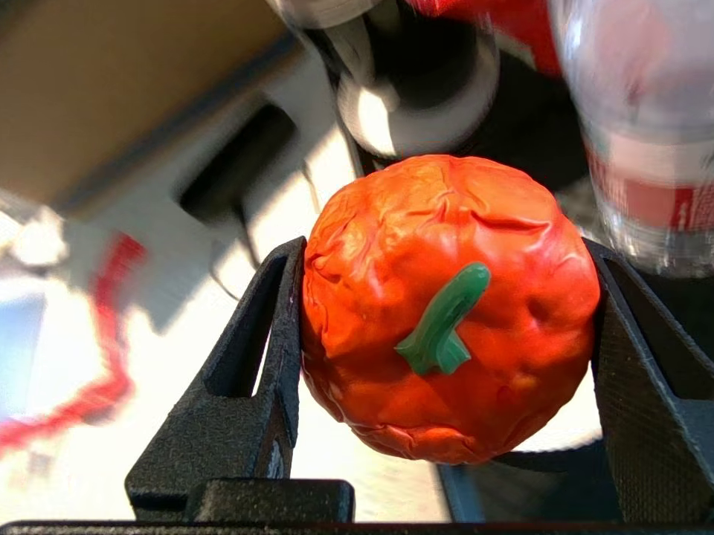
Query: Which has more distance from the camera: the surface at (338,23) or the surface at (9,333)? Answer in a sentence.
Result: The surface at (9,333) lies farther out.
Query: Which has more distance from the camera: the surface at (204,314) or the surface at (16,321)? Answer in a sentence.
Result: The surface at (16,321) lies farther out.
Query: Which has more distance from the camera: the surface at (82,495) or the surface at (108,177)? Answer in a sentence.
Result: The surface at (108,177) lies farther out.
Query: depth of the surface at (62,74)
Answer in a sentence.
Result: I'd say 0.356 metres.
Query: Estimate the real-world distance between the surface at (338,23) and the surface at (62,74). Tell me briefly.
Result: About 0.211 metres, straight-line.
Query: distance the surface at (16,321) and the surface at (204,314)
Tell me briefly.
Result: Straight line: 0.190 metres.
